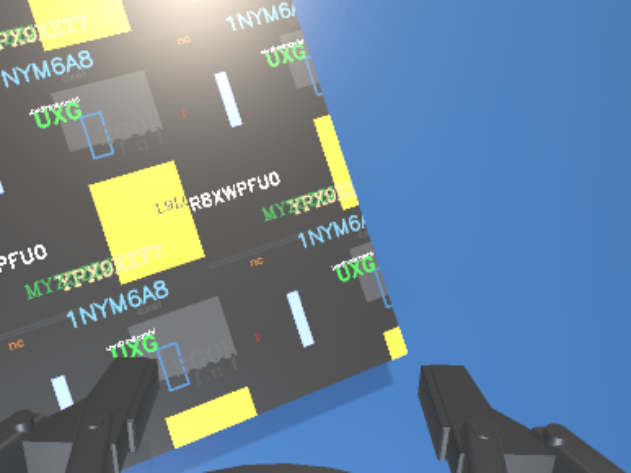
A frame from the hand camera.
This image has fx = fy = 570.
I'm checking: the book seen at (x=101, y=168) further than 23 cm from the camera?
no
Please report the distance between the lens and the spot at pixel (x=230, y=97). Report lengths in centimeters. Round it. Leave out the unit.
18
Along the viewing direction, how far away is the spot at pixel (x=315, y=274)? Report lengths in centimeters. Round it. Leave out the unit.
19
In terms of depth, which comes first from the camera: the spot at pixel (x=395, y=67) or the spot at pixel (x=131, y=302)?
spot at pixel (x=131, y=302)
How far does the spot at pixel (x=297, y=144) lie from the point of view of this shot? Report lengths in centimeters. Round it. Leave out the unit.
19
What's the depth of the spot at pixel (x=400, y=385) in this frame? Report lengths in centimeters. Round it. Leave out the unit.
22
